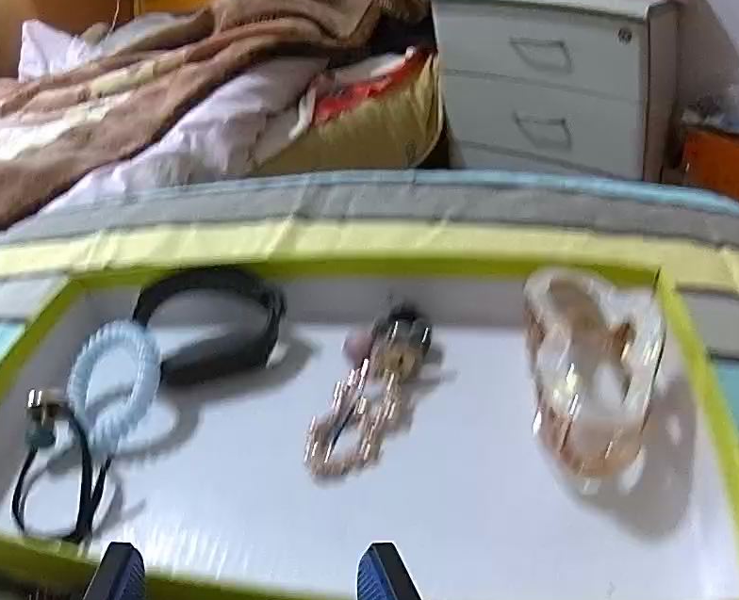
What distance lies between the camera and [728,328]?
24.6 centimetres

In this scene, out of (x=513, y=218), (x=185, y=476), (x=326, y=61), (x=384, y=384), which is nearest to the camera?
(x=185, y=476)

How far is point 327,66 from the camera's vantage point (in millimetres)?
1025

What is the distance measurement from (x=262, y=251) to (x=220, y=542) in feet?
0.624

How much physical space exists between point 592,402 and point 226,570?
0.124 m

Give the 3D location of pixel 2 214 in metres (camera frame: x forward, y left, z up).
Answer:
(0.589, 0.425, 0.121)

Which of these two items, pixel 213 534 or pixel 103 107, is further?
pixel 103 107

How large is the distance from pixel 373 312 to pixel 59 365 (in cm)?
15.1

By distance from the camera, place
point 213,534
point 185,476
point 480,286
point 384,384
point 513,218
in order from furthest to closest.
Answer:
point 513,218 > point 480,286 > point 384,384 > point 185,476 > point 213,534

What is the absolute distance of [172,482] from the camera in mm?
192

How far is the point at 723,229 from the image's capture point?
0.324 m

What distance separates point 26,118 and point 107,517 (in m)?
1.373

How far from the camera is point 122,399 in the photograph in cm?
23.1

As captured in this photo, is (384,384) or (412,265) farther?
(412,265)

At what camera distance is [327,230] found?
1.125 ft

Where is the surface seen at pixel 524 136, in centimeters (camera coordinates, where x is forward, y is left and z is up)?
(100.9, -28.9, 30.3)

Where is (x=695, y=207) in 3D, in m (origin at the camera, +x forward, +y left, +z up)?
(0.348, -0.223, 0.072)

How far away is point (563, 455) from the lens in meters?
0.181

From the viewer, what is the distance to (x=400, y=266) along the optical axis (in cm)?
25.0

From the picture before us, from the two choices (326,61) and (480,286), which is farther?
(326,61)

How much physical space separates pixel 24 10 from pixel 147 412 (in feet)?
7.297

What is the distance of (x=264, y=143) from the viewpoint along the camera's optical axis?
2.756 feet

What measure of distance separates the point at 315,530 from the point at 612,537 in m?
0.098
